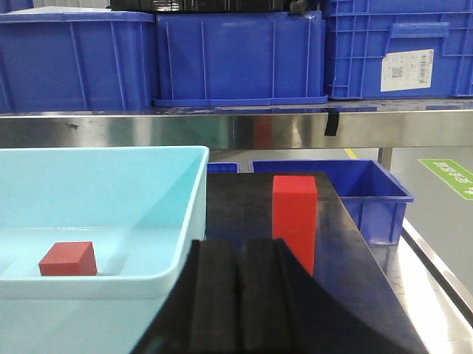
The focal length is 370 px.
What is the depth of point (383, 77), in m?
0.73
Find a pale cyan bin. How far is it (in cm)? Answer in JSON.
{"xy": [188, 214], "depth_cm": 26.9}
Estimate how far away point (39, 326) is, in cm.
22.4
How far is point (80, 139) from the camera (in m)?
0.59
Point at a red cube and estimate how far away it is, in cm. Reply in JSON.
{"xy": [68, 259], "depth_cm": 31.0}
